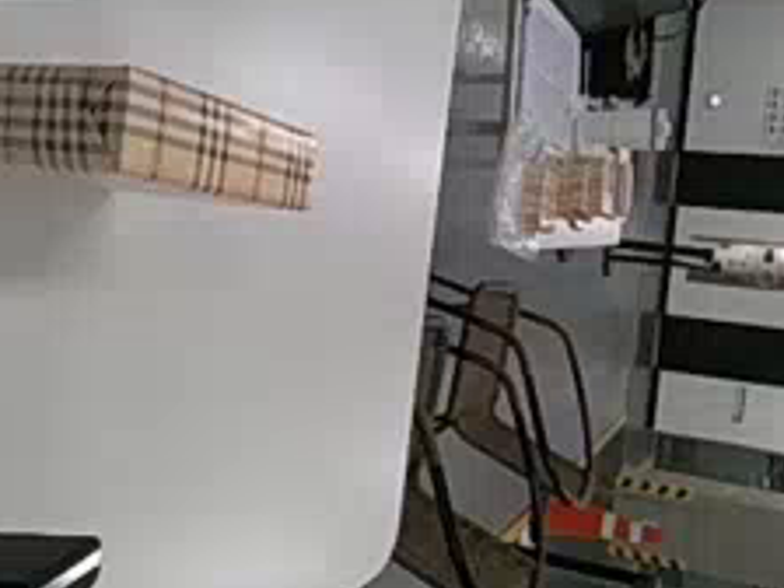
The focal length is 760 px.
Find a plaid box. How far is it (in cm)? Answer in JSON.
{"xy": [26, 117], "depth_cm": 22.1}
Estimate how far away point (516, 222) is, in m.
1.275
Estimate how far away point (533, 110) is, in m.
1.307
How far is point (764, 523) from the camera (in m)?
7.488
